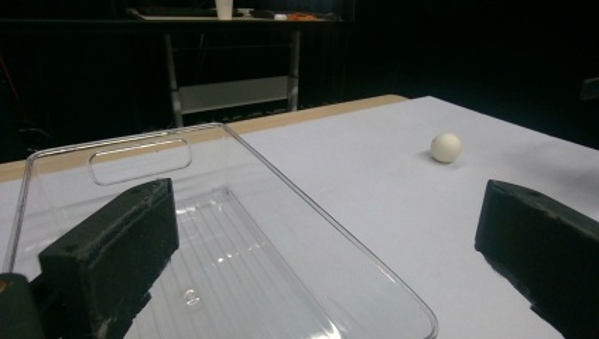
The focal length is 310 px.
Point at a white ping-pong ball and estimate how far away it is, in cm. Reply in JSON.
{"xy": [445, 144], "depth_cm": 41.2}
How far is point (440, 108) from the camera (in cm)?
63.4
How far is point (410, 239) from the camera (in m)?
0.293
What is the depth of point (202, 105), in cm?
174.3
